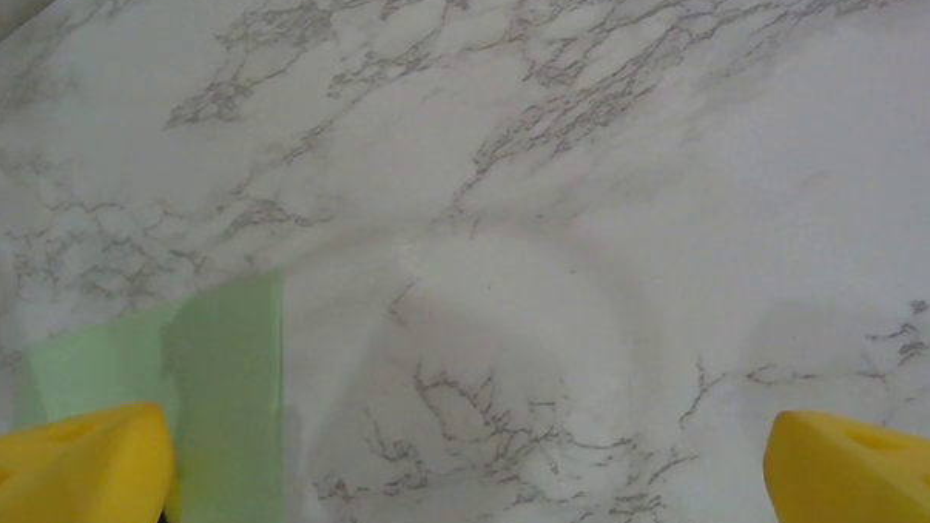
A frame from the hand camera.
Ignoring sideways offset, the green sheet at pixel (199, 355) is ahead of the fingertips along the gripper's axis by 0.143 m.
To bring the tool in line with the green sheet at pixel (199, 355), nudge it left.
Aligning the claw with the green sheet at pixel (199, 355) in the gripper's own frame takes 0.119 m left and 0.099 m down.
